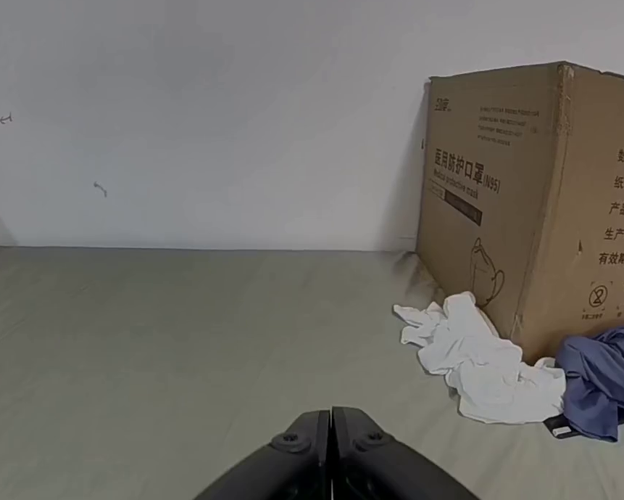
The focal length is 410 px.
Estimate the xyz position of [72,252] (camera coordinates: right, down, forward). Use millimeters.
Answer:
(-691, 13, 1064)

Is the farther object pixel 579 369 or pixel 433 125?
pixel 433 125

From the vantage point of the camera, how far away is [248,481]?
0.072 meters

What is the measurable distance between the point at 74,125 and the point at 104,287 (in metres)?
0.511

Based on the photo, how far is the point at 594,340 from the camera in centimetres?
56.6

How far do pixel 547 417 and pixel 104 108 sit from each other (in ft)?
4.033

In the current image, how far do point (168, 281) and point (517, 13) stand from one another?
118.9 cm

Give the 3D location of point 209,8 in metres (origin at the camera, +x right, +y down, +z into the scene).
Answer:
(-0.277, -0.628, 0.942)

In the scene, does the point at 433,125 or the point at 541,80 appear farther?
the point at 433,125

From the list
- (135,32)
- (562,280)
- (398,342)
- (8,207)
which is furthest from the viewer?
(8,207)

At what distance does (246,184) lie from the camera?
43.77 inches

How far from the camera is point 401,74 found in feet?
3.353

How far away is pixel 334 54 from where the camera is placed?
1.000 metres

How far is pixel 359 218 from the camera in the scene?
1.160m

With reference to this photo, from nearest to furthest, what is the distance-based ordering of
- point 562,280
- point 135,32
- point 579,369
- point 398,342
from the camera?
1. point 579,369
2. point 562,280
3. point 398,342
4. point 135,32

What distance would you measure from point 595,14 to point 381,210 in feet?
3.113

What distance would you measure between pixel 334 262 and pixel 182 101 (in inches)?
23.25

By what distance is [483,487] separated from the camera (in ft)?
1.321

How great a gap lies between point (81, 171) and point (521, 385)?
1199mm

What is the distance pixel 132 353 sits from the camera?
2.115 ft

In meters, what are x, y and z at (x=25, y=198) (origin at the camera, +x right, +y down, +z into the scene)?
(-0.902, -0.151, 1.094)

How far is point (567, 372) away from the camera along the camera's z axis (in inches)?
19.95

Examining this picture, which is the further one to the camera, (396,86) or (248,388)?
(396,86)
